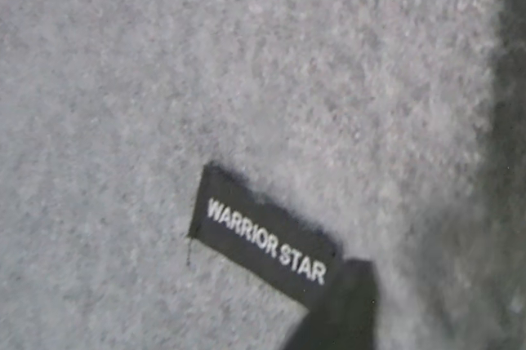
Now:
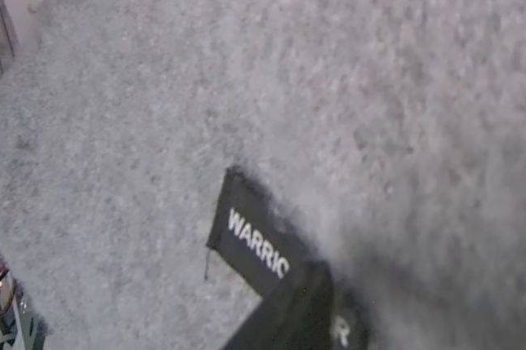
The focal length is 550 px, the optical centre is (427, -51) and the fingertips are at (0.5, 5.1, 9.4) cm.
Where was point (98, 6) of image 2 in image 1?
[51, 53]
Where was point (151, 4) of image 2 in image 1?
[116, 38]
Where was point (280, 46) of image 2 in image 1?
[253, 48]
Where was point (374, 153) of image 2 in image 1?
[343, 111]
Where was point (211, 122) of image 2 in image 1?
[185, 129]
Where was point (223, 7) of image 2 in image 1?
[195, 27]
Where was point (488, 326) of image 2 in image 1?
[437, 210]
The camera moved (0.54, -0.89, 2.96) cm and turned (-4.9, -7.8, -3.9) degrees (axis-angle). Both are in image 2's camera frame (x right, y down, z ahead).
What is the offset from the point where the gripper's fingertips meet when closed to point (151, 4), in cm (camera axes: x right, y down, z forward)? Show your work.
Same point in image 1: (116, 38)
Lens distortion: small
Without the rotation = (116, 38) rotated by (4.9, 7.8, 3.9) degrees = (207, -31)
Shift in x = 207 − 151 = 56 px
Pixels from centre = 207 − 427 = -220 px
Depth = (focal length × move right − pixels from centre × move ahead) / shift = (550 × 0.54 − (-220) × 2.96) / 56 = (297 − (-651.2)) / 56 = 948.2 / 56 = 16.9 cm
Right of the camera = (x − centre x) × depth / focal length = (151 − 427) × 16.9 / 550 = -8.5 cm
Down from the camera = (y − centre y) × depth / focal length = (4 − (-51)) × 16.9 / 550 = 1.7 cm
From the fingertips = (right, down, depth) − fingertips = (-8.5, 1.7, 16.9) − (0.5, 5.1, 9.4) = (-9.0, -3.4, 7.5) cm
Would the fingertips close on that exact spot? no
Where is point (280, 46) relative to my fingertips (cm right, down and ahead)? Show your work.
Same point in image 1: (253, 48)
Lens distortion: small
Without the rotation = (253, 48) rotated by (4.9, 7.8, 3.9) degrees = (329, -11)
Shift in y = -11 − 46 = -57 px
Pixels from centre = -11 − (-51) = 40 px
Depth = (focal length × move down − pixels from centre × move ahead) / shift = (550 × (-0.89) − 40 × 2.96) / (-57) = (-489.5 − 118.4) / (-57) = -607.9 / (-57) = 10.7 cm
Right of the camera = (x − centre x) × depth / focal length = (280 − 427) × 10.7 / 550 = -2.9 cm
Down from the camera = (y − centre y) × depth / focal length = (46 − (-51)) × 10.7 / 550 = 1.9 cm
From the fingertips = (right, down, depth) − fingertips = (-2.9, 1.9, 10.7) − (0.5, 5.1, 9.4) = (-3.4, -3.2, 1.3) cm
Would the fingertips close on that exact spot? no
